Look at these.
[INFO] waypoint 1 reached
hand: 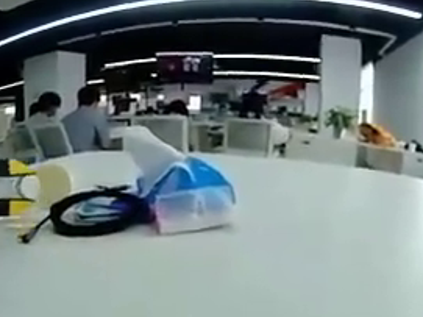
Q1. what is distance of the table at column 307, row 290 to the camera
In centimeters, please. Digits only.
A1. 26.1

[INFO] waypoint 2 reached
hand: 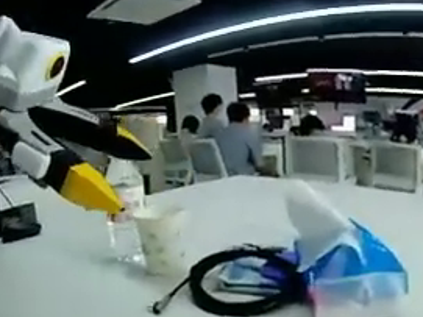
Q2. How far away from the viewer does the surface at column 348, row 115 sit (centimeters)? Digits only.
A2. 403.3

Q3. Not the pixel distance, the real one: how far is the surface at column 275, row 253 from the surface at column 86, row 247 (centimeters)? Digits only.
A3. 35.5

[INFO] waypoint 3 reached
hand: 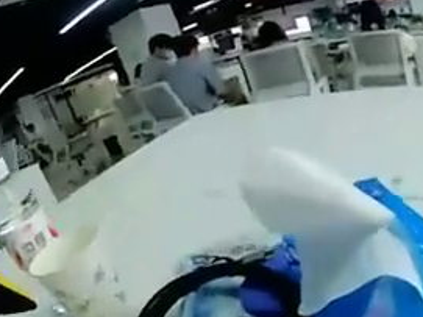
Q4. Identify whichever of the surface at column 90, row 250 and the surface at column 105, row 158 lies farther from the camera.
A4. surface at column 105, row 158

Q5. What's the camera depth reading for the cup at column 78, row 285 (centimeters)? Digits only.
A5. 23.2

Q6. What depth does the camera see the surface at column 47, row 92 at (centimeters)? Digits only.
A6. 498.8

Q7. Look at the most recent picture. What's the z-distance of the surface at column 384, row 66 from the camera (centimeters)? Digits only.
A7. 252.1

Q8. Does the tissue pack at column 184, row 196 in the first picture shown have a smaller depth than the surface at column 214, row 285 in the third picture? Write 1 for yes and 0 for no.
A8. 0

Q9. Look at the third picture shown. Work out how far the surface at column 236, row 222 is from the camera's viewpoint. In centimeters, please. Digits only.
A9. 37.4

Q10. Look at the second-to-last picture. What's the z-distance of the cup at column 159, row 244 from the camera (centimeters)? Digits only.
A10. 40.7

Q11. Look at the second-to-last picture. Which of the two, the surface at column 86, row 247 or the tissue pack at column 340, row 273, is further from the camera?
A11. surface at column 86, row 247

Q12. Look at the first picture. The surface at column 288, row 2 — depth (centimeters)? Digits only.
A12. 473.3

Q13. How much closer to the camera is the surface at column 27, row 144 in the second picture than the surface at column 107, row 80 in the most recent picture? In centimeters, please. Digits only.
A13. 495.2

